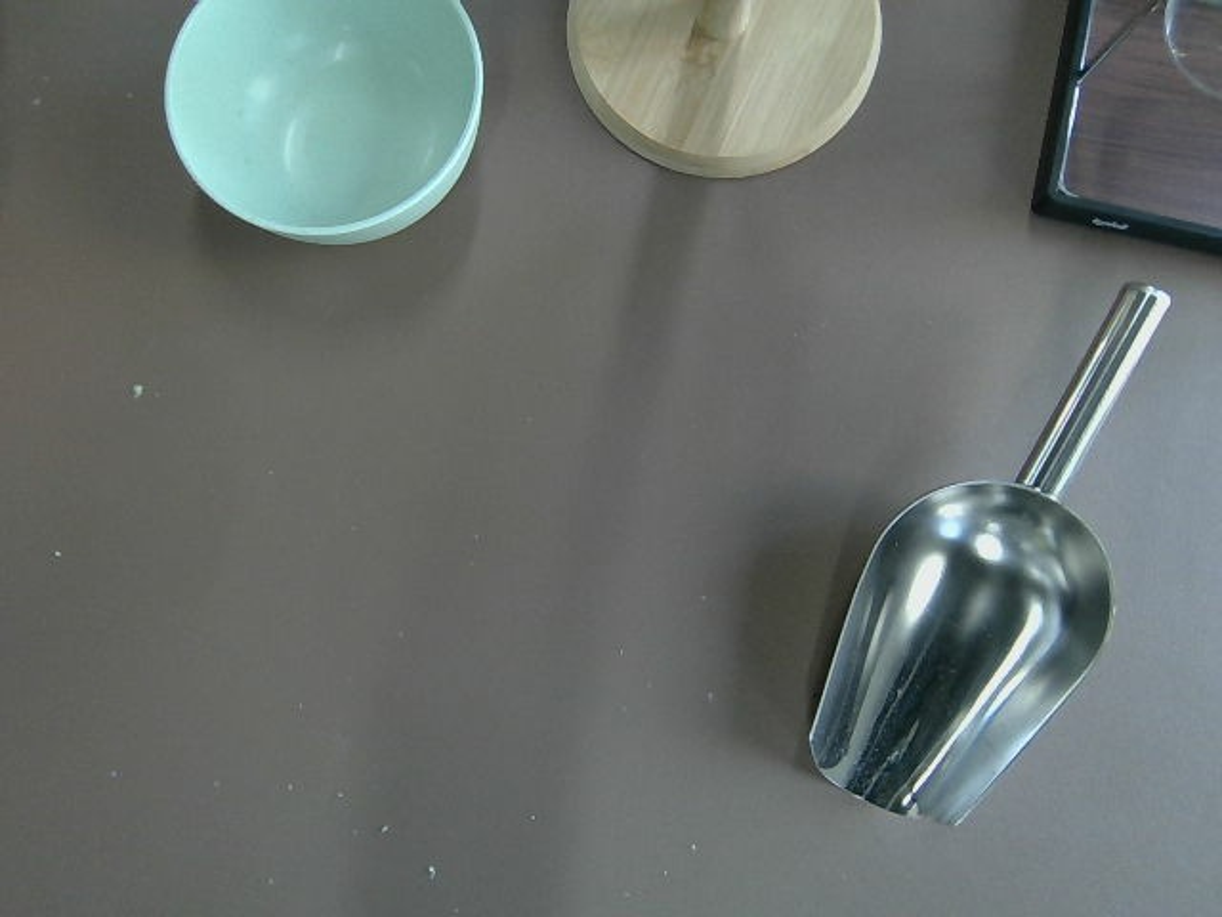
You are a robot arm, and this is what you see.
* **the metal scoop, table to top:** 57 millimetres
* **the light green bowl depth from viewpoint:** 420 millimetres
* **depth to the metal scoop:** 372 millimetres
